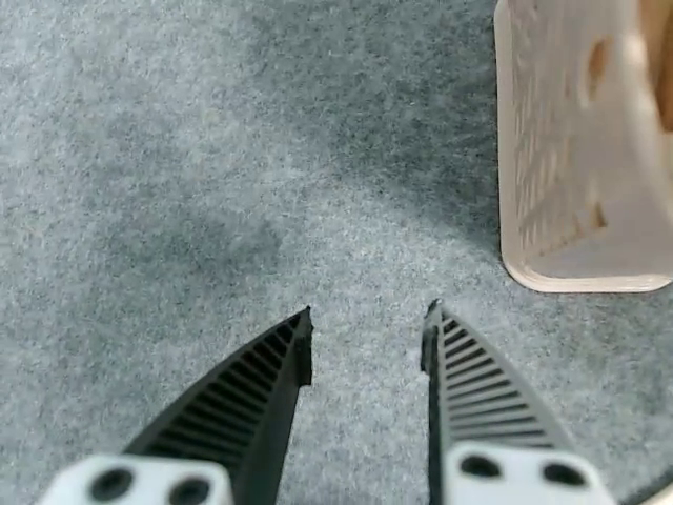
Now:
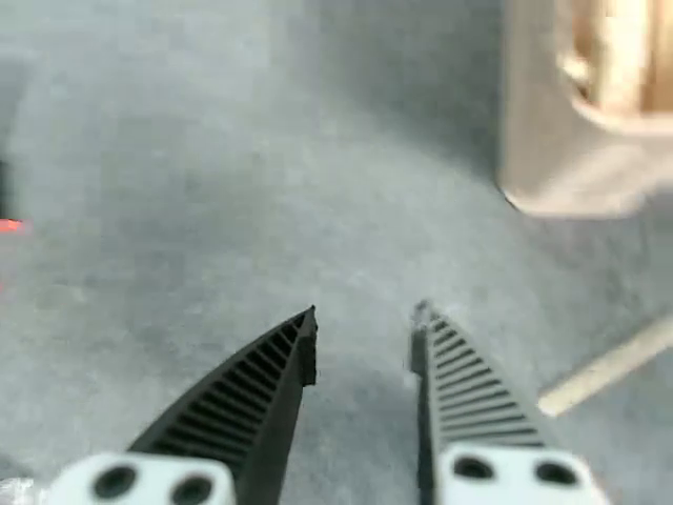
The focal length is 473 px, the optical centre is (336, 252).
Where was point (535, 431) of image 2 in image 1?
on the gripper
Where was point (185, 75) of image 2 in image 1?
[106, 97]
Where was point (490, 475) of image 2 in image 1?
on the gripper
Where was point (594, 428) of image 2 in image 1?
out of view
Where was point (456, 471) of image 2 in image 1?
on the gripper
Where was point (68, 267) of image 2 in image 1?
out of view
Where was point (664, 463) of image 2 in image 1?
out of view
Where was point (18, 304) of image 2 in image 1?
out of view
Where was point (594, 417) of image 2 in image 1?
out of view
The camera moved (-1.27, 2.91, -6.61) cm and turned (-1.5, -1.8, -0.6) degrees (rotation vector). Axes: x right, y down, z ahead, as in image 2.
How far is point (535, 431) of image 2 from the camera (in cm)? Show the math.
Same point in image 1: it moves with the camera, so can't triangulate
Estimated depth: about 8.3 cm
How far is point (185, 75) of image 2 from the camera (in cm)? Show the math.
Same point in image 1: (106, 97)
Lens distortion: small
With the camera's turn undone = (106, 97) rotated by (1.5, 1.8, 0.6) degrees = (124, 83)
Shift in x = 124 - 185 = -61 px
Pixels from centre = 124 - 336 = -212 px
Depth = (focal length * move right - pixels from centre * move ahead) / shift = (473 * (-1.27) - (-212) * (-6.61)) / (-61) = (-600.71 - 1401.32) / (-61) = -2002.03 / (-61) = 32.8 cm
